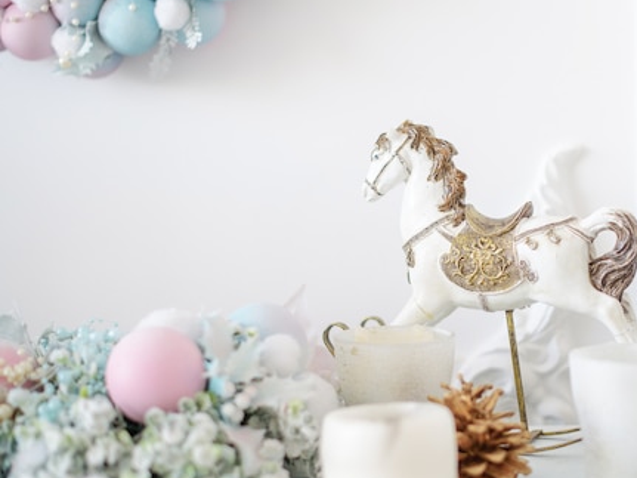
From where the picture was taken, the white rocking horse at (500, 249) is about 46 inches away.
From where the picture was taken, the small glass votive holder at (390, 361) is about 44 inches away.
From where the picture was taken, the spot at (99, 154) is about 53 inches away.
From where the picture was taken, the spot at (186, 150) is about 53 inches away.
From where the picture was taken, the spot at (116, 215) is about 53 inches away.
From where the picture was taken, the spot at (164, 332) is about 41 inches away.
